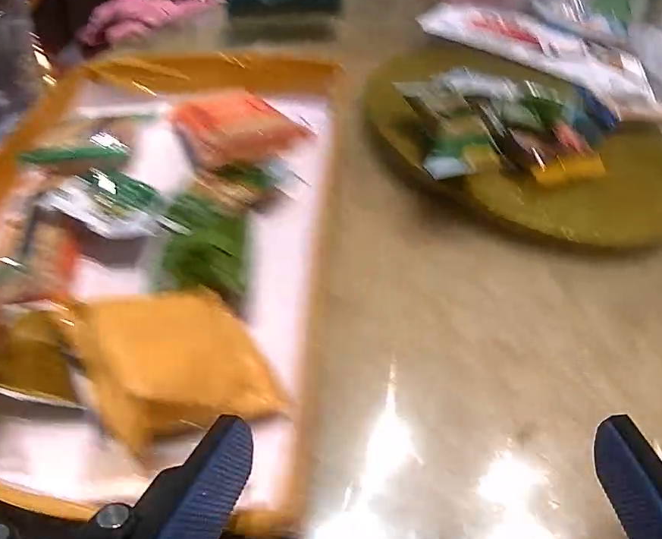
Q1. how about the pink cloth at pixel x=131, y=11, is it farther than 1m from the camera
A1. no

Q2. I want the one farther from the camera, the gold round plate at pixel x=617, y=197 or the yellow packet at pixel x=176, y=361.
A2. gold round plate

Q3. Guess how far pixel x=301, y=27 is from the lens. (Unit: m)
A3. 0.550

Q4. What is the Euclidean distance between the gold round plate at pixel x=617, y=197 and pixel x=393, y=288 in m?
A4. 0.202

